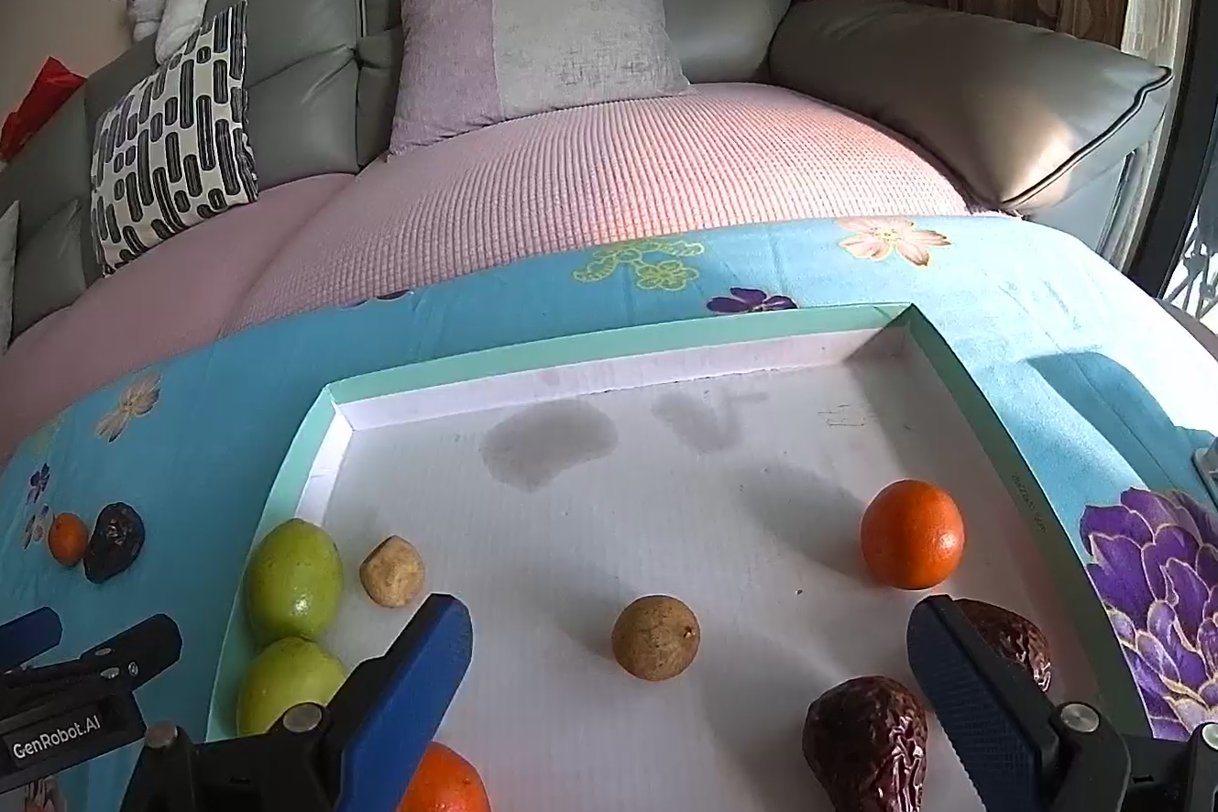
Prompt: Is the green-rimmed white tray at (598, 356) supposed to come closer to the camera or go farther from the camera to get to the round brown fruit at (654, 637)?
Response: Closer.

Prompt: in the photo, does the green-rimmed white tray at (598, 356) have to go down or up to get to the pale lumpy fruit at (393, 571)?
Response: Down.

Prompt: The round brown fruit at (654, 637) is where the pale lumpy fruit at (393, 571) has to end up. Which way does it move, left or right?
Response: Right.

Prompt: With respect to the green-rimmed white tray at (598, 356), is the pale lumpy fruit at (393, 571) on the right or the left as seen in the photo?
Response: Left.

